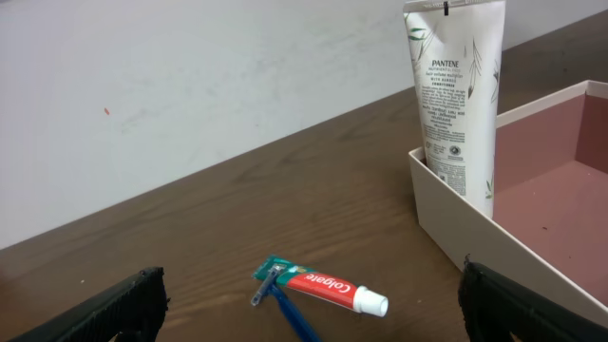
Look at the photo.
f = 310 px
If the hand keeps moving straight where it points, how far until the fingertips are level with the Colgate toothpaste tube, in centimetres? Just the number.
15
